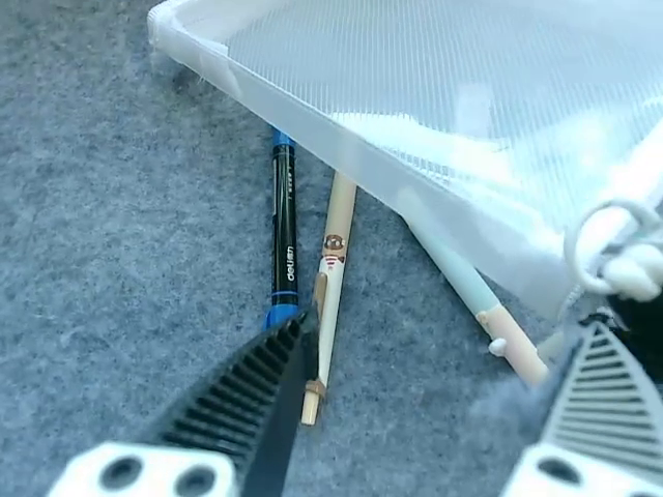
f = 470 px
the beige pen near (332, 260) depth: 19.9 centimetres
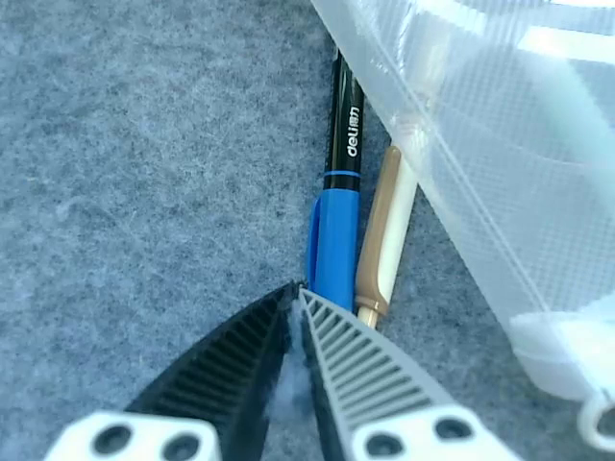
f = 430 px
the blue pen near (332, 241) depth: 12.8 centimetres
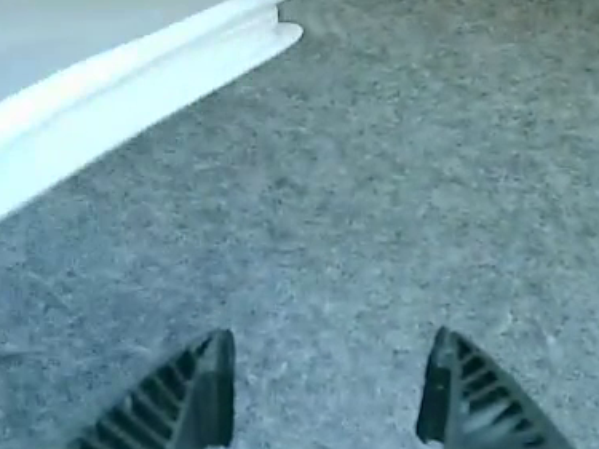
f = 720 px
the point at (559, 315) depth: 23.1 centimetres
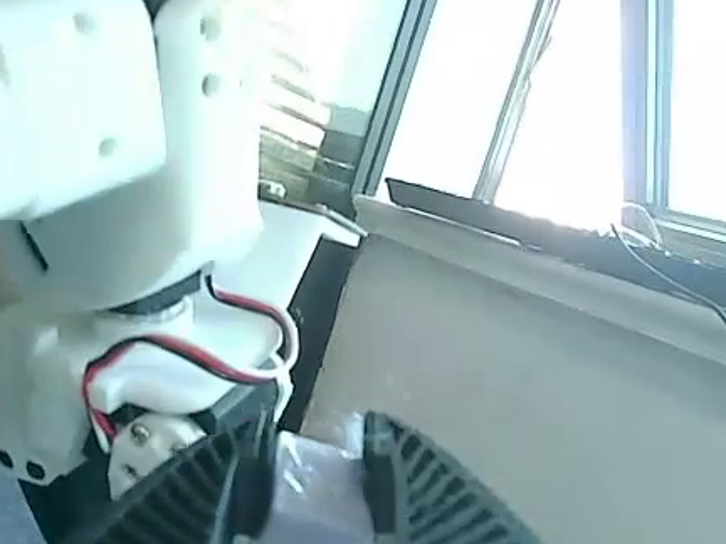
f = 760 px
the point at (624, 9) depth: 101.5 centimetres
